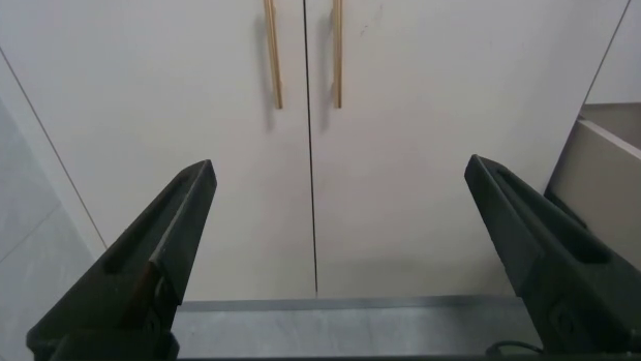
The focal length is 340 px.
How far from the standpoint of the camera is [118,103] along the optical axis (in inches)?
17.44

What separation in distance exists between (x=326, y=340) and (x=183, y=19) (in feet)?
2.249

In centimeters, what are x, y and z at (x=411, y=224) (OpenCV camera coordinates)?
(16.1, 7.8, 59.0)

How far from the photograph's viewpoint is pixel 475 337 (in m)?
0.757

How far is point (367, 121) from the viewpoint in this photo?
1.546 feet

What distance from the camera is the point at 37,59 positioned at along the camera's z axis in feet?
1.332

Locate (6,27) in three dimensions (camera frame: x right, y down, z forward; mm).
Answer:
(-367, -179, 384)

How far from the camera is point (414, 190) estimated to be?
1.787ft

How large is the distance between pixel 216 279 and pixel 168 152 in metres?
0.296

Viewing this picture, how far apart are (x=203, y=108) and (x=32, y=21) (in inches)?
8.20

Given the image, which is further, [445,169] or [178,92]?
[445,169]

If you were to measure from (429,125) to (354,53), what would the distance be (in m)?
0.151

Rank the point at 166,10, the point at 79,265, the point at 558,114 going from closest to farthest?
the point at 166,10
the point at 558,114
the point at 79,265

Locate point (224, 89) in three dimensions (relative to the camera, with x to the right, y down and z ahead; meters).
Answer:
(-0.125, -0.119, 0.438)

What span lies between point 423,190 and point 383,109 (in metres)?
0.164

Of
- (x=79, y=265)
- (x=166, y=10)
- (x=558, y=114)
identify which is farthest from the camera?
(x=79, y=265)

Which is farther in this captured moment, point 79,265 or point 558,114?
point 79,265

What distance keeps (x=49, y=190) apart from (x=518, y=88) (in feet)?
2.323

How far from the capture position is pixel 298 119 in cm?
46.6

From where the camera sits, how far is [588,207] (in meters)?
0.478

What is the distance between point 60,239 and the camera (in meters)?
0.533

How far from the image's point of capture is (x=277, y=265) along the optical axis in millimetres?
643

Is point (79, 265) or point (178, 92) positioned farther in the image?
point (79, 265)
